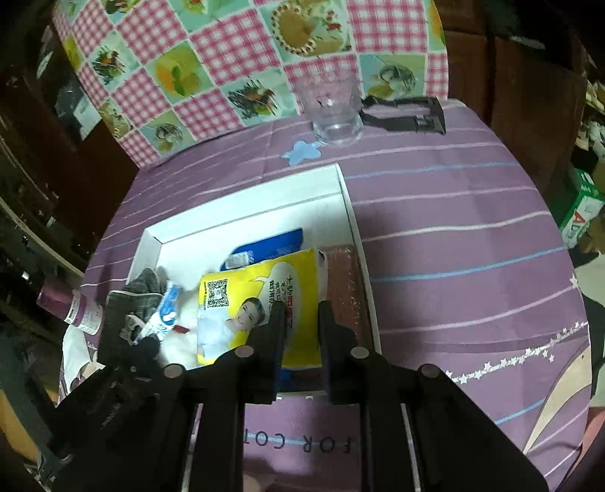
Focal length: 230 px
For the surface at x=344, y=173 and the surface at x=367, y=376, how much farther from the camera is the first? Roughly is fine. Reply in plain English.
With the surface at x=367, y=376 set to zero depth, the surface at x=344, y=173 sits at 196 mm.

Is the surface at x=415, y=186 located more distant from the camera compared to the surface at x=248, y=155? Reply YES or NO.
NO

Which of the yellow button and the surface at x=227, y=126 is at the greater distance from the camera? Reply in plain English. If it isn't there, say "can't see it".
can't see it

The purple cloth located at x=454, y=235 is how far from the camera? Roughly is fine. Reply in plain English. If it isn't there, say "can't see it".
The purple cloth located at x=454, y=235 lies at roughly 177 mm from the camera.

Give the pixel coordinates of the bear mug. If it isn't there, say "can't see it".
can't see it

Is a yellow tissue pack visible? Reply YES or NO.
YES

